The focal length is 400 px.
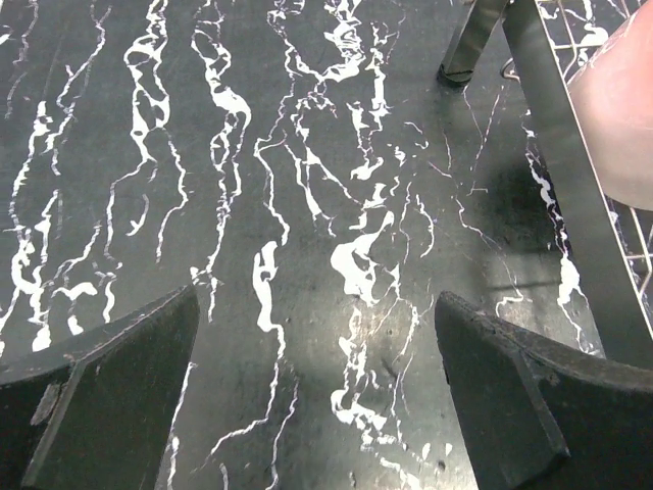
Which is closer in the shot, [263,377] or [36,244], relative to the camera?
[263,377]

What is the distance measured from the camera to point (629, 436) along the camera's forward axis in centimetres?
5.5

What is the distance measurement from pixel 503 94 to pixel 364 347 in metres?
0.194

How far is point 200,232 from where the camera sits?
0.242 m

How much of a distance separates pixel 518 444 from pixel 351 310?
0.146 m

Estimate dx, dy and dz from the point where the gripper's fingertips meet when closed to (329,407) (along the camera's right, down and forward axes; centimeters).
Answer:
(0.7, 6.7, 6.4)

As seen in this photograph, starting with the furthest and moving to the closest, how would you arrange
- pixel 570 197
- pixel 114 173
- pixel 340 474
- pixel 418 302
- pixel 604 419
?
pixel 114 173
pixel 418 302
pixel 340 474
pixel 570 197
pixel 604 419

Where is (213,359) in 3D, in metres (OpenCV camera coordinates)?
(-0.058, 0.062, 0.221)

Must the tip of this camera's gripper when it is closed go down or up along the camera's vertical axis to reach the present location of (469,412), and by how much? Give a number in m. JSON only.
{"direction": "down", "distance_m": 0.028}

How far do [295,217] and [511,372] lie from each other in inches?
6.81

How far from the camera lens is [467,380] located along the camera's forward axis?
0.114 metres

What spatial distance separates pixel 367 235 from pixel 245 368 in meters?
0.104

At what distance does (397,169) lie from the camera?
0.832 ft

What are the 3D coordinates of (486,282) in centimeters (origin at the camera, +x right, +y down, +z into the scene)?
(9.8, 2.0, 23.3)

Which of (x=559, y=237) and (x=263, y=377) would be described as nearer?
(x=263, y=377)

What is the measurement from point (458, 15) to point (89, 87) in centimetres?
26.8

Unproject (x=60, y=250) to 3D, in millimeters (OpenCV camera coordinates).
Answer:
(-156, 2, 239)

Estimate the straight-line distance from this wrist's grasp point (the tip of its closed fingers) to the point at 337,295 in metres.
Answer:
0.083

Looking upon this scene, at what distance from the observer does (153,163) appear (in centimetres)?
25.6

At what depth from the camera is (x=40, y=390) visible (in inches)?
2.61

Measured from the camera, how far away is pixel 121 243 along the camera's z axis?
24.0cm

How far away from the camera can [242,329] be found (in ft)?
0.740

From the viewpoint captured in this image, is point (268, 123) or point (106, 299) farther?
point (268, 123)

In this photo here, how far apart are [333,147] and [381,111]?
0.138 ft

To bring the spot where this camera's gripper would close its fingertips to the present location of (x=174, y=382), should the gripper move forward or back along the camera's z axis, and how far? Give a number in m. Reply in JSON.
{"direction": "back", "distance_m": 0.023}

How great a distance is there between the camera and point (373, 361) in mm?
220

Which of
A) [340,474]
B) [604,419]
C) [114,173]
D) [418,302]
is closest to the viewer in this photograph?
[604,419]
